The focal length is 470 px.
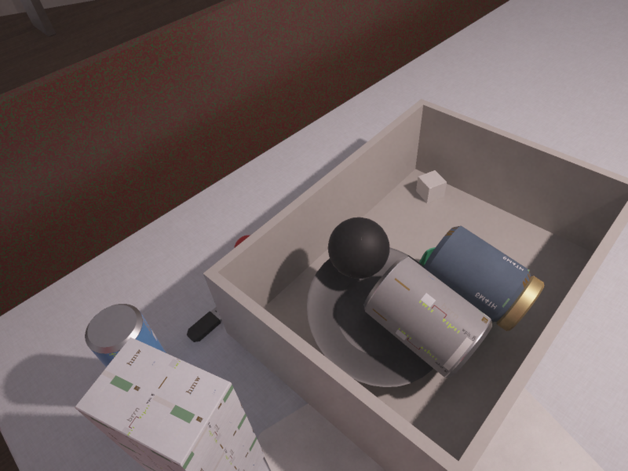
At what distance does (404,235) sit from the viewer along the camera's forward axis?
25.70 inches

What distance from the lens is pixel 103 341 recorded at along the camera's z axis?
42.2cm

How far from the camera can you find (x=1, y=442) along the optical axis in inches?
43.72

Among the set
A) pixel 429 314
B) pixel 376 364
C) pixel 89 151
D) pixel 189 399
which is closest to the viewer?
pixel 189 399

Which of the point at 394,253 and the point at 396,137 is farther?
the point at 396,137

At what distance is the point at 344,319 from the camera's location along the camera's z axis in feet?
1.688

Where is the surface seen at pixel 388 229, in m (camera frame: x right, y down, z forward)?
(0.105, -0.008, 0.662)

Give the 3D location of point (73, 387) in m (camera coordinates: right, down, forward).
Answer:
(-0.278, 0.175, 0.540)

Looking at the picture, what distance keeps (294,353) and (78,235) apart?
19.15 inches

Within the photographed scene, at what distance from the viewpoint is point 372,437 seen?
0.422 meters

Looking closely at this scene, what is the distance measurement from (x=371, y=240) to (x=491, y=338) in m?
0.195

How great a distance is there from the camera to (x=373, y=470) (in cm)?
45.8

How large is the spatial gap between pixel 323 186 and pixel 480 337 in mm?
245

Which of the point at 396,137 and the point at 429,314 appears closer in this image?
the point at 429,314

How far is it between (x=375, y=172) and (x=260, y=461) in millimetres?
386

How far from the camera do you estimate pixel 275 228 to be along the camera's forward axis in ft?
1.722

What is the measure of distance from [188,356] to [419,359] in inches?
10.54

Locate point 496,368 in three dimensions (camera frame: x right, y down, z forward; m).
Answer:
(0.201, 0.147, 0.515)

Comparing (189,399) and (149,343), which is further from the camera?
(149,343)

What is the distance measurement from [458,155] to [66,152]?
1.825ft

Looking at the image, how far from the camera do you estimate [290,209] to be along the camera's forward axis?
535 mm

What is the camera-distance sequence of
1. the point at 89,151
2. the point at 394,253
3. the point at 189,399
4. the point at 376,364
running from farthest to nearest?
the point at 89,151 > the point at 394,253 > the point at 376,364 > the point at 189,399

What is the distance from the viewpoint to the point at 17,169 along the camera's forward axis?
62.6 cm
